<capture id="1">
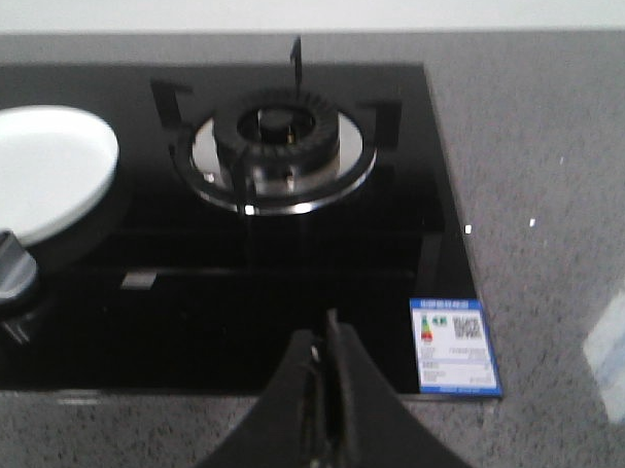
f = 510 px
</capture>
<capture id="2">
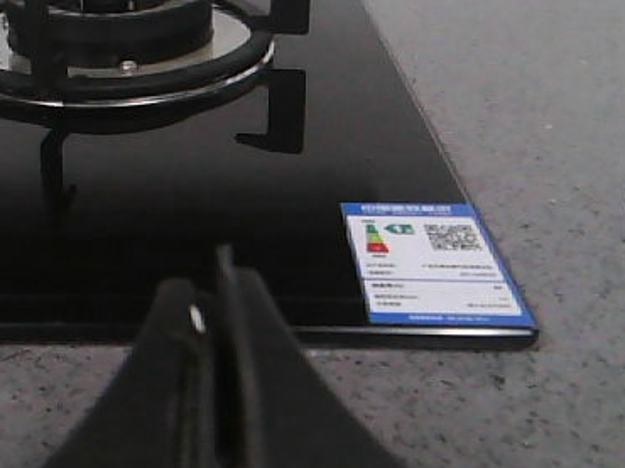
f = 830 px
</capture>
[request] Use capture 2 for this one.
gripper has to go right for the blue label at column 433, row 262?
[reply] Yes
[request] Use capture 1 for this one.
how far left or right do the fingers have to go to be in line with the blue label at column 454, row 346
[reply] It's 82 mm right.
